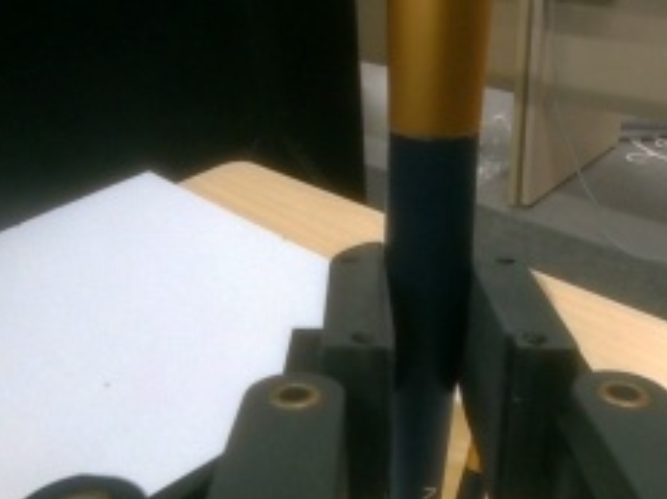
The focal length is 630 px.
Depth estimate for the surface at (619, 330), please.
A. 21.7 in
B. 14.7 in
B. 14.7 in

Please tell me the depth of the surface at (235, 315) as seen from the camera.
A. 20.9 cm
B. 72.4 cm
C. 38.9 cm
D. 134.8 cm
C. 38.9 cm

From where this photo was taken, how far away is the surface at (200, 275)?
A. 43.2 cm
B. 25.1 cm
A. 43.2 cm

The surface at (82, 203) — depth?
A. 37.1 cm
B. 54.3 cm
B. 54.3 cm

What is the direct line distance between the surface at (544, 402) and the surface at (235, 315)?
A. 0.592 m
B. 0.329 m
B. 0.329 m

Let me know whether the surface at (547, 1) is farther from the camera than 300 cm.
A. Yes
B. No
B. No

